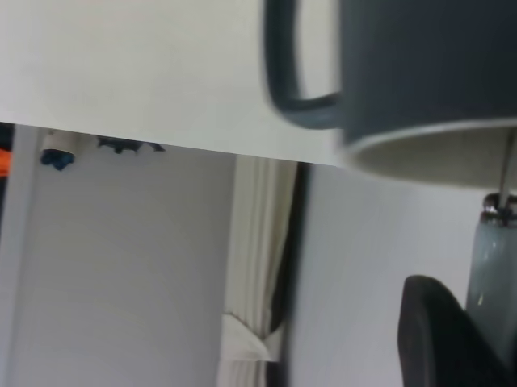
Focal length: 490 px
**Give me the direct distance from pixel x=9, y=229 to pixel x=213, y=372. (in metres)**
approximately 0.79 m

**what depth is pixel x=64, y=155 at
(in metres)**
approximately 1.60 m

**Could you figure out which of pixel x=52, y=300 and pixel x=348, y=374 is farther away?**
pixel x=52, y=300

